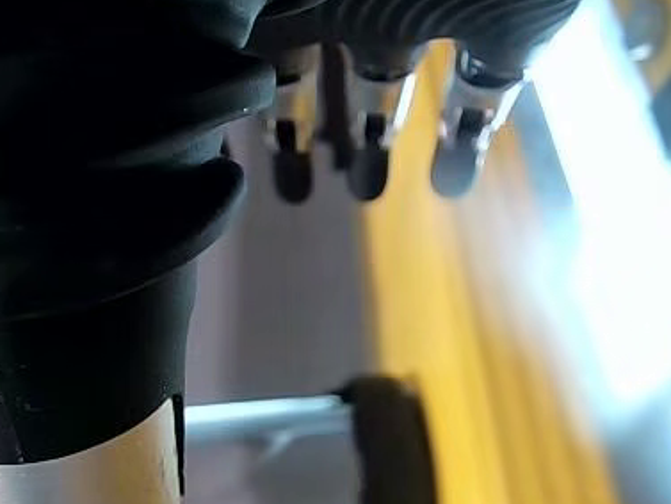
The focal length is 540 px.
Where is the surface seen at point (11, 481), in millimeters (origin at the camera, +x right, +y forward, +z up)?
(-47, 76, -34)

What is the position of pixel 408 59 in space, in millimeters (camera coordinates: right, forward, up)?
(17, 127, 45)

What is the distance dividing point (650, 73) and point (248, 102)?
33.81 inches

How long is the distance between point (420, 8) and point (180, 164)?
0.054 metres

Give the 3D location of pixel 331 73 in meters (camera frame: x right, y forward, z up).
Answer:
(-0.001, 0.165, 0.054)

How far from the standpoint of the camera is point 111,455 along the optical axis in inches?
3.09

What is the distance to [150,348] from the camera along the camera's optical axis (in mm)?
73

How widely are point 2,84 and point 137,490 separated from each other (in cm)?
6.7

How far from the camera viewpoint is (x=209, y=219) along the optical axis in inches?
2.65

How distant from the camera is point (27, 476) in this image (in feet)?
0.248

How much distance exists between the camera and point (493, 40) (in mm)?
107

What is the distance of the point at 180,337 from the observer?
0.080m

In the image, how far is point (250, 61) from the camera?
65 mm

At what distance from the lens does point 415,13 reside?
0.095 meters

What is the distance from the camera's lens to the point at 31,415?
6.9cm
